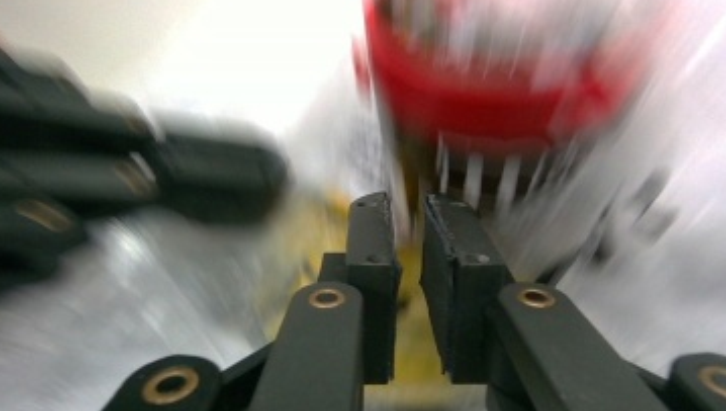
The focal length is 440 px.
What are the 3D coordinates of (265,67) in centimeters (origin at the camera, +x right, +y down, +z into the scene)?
(-4.3, -6.1, 19.9)

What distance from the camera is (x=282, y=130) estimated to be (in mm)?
171

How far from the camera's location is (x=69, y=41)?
249mm

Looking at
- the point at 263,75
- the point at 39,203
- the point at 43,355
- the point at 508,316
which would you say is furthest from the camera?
the point at 263,75

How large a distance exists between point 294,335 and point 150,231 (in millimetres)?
113

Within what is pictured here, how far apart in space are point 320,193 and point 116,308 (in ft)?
0.244

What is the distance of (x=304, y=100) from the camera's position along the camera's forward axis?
179 mm

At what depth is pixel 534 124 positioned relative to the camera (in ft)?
0.303

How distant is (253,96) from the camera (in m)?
0.188

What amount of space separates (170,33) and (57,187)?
0.163 meters

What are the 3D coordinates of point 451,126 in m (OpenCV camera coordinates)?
(0.020, -0.017, 0.096)

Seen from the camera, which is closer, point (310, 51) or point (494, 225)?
point (494, 225)

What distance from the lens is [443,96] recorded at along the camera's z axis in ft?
0.300

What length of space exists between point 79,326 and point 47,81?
7.4cm

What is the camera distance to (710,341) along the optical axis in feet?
0.344

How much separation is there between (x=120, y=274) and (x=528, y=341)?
13.8cm

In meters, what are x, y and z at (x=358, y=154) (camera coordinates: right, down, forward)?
(-0.001, -0.017, 0.153)

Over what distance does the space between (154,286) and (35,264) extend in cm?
5.3

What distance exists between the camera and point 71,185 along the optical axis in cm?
10.2

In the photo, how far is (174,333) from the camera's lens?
134 mm

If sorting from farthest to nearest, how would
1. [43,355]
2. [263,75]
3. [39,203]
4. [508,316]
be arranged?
[263,75] → [43,355] → [39,203] → [508,316]

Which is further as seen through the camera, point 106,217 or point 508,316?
point 106,217

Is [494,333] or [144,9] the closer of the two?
[494,333]
